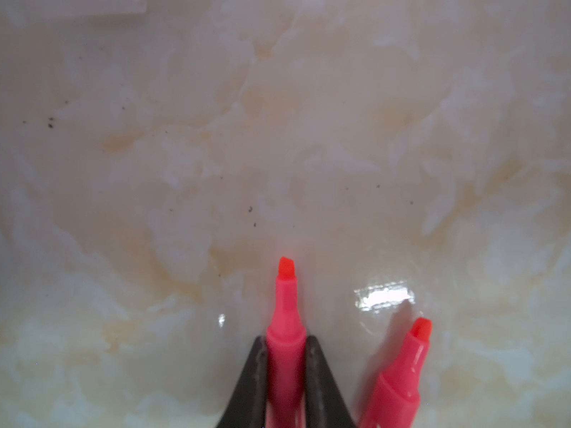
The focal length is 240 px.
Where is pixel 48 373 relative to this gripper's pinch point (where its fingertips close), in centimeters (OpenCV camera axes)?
(-9.7, 1.1, 0.2)

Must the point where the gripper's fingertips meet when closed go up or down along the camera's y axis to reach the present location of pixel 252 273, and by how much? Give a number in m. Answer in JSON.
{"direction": "up", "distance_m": 0.029}

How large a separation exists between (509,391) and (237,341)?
10.5cm

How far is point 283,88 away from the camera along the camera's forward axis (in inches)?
3.24

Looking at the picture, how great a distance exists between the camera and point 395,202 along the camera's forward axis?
0.09 meters

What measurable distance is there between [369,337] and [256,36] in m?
0.11

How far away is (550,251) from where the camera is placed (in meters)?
0.09

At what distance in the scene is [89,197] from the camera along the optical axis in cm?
8.9

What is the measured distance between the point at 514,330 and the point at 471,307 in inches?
0.70

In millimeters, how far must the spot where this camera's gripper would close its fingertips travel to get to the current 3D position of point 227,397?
29

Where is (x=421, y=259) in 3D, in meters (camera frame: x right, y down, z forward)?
(0.049, 0.015, 0.087)

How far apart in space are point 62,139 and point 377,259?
12.2cm

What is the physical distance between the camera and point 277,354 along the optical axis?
0.08 meters

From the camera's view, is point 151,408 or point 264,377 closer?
point 264,377

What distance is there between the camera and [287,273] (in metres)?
0.09

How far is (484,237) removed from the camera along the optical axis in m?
0.09

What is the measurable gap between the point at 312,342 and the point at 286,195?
5.1 centimetres

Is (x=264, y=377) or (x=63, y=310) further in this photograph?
(x=63, y=310)

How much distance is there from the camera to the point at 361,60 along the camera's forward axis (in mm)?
80

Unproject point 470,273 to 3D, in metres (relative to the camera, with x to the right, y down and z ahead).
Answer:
(0.067, 0.020, 0.086)

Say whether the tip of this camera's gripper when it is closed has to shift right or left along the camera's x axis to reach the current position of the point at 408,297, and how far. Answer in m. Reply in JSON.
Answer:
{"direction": "right", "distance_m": 0.045}

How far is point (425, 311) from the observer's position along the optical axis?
3.49 inches

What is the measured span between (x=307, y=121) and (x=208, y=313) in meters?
0.08

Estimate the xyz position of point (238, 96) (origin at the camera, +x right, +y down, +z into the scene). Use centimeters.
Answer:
(-1.7, -3.8, 8.3)
